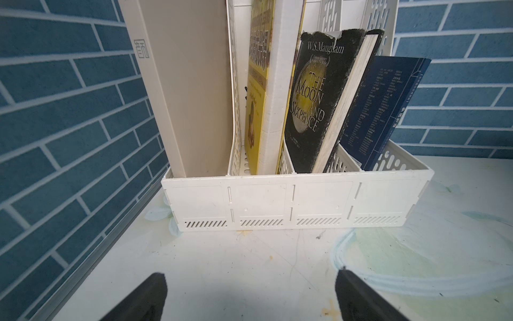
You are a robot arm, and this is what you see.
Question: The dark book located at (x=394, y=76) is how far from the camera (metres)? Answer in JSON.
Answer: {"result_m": 0.250}

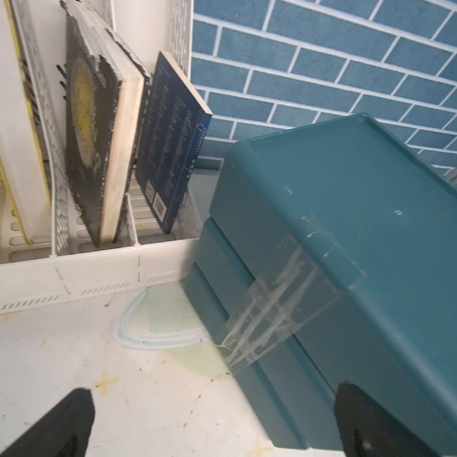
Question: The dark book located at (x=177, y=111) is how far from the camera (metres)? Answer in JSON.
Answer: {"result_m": 0.308}

